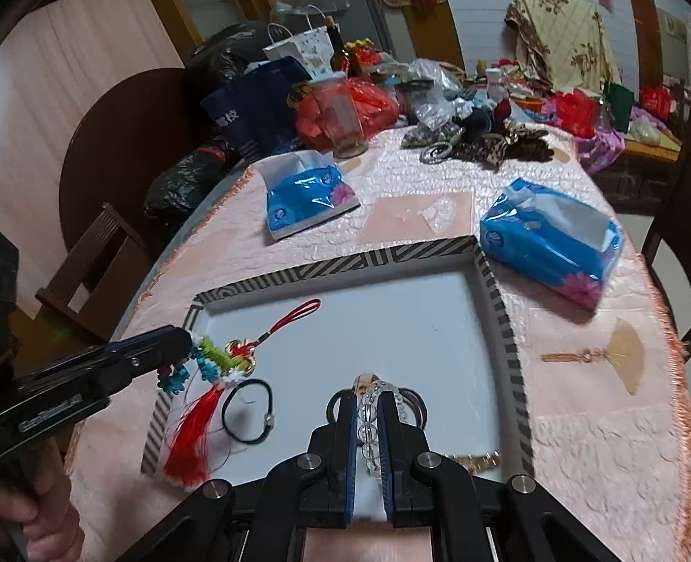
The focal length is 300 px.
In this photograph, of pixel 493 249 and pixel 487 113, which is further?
pixel 487 113

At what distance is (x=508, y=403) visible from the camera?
0.577ft

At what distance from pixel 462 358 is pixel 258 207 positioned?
0.458m

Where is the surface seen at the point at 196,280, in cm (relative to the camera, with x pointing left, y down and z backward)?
(24.2, -0.8, -45.4)

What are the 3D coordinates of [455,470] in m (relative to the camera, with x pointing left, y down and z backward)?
(-0.030, 0.050, -0.066)

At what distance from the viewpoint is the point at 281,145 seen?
28.99 inches

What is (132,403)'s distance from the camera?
0.318m

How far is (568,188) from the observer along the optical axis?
332mm

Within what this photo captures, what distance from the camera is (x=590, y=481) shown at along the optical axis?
0.121 metres

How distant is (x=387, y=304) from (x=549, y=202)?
0.596 ft

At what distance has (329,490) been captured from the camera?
0.064 meters

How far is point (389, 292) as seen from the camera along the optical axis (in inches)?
11.65

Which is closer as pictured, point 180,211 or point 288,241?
point 288,241

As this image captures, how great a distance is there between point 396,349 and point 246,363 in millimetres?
149

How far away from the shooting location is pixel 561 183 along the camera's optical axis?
344mm

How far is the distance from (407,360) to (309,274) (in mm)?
138

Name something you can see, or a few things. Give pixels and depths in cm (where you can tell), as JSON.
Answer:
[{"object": "black hair tie", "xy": [248, 410]}, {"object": "clear bead bracelet", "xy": [370, 418]}, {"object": "fan charm", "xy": [614, 354], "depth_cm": 17.3}, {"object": "multicoloured bead bracelet", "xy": [205, 363]}, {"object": "gold chain", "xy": [476, 461]}, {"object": "striped-rim tray", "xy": [338, 269], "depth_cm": 31.0}]

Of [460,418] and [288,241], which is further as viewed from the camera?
[288,241]
